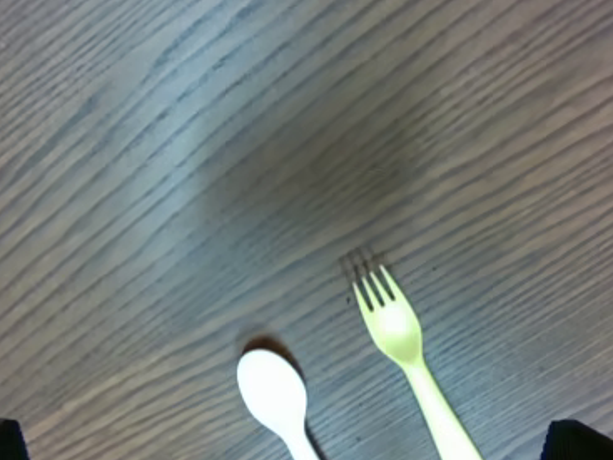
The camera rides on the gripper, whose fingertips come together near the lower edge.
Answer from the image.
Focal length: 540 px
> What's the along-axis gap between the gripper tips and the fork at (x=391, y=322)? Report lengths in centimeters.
Roughly 16.9 centimeters.
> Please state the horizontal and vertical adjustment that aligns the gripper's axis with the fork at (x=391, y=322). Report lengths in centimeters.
Move 6.0 centimeters right and 7.8 centimeters down.
